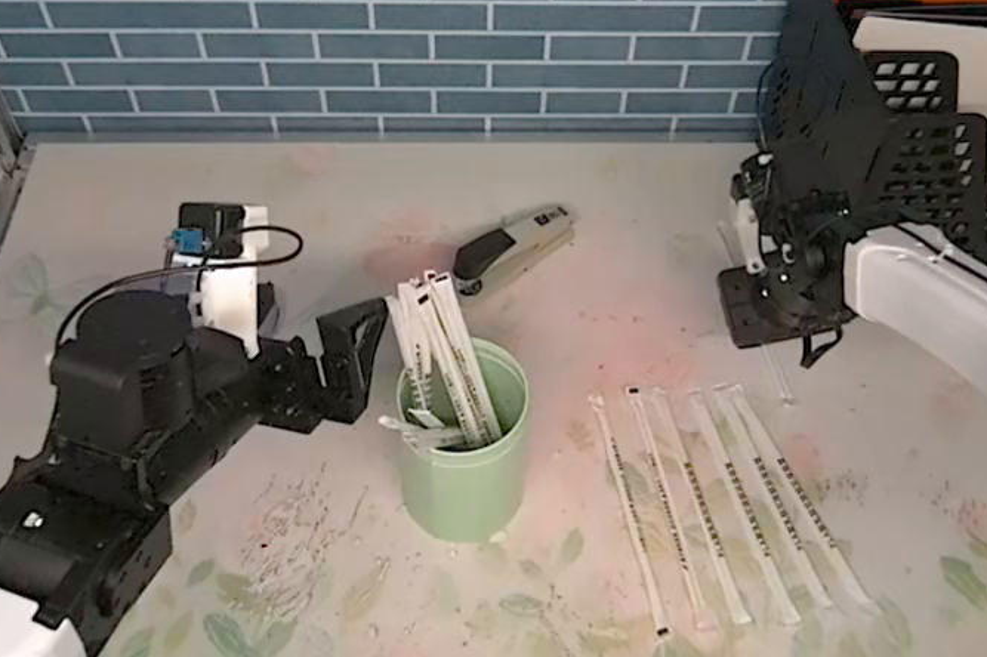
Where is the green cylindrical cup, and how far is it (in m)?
(471, 492), 0.874 m
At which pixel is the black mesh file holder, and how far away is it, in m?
(838, 111), 0.971 m
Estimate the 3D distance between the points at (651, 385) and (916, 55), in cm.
37.8
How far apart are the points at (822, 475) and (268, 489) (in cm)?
49.3
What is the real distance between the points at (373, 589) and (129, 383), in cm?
44.0
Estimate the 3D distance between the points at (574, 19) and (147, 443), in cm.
73.0
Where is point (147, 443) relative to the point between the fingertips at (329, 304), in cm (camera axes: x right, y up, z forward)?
-6.6, -5.9, -19.2
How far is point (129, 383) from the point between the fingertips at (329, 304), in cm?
22.5
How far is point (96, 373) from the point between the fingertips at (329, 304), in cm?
23.7
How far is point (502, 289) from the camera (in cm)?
109.7
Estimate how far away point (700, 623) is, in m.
0.89
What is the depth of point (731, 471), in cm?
97.4
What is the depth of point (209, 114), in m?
1.25
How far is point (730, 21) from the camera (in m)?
1.15
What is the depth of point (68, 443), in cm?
55.5
